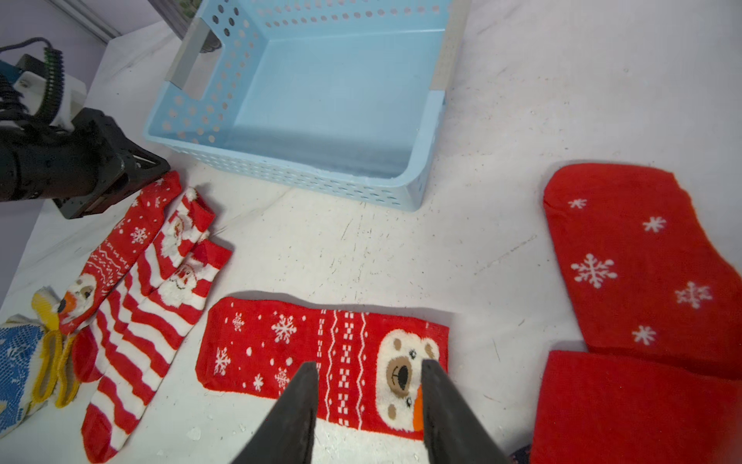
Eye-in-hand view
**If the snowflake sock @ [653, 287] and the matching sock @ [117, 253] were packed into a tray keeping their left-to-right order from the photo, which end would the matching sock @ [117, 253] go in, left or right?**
left

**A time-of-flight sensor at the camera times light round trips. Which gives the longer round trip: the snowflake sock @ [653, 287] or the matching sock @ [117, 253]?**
the matching sock

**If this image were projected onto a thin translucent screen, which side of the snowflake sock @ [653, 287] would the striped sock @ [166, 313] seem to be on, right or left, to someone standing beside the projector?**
left

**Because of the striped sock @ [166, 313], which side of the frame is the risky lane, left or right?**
left

